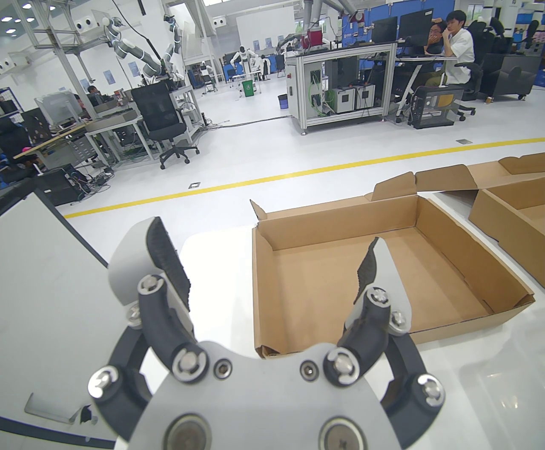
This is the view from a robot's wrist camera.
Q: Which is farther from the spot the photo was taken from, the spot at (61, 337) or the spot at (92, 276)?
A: spot at (92, 276)
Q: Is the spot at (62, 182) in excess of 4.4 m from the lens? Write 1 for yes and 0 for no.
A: 0
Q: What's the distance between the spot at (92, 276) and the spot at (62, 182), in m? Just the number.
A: 3.12
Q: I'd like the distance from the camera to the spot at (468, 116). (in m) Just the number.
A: 2.53
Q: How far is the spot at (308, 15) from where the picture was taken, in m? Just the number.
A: 2.53
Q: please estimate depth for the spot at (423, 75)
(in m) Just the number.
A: 2.52
